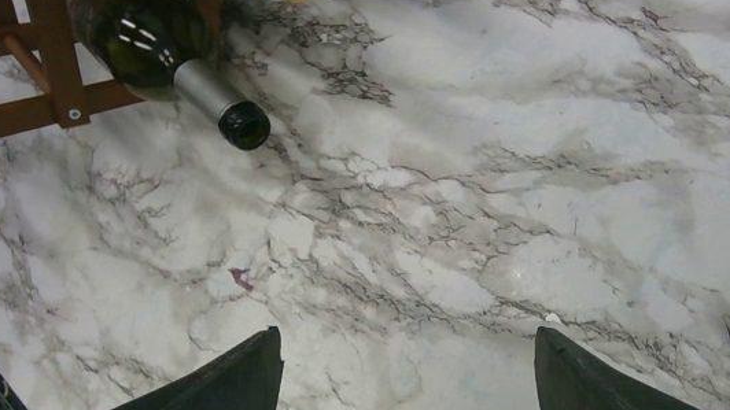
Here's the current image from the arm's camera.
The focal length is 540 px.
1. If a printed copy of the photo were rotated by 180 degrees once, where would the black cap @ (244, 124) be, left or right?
Right.
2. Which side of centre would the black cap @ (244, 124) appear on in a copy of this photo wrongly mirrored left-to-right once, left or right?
Right.
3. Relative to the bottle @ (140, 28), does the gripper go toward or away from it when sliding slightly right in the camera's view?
Away from.
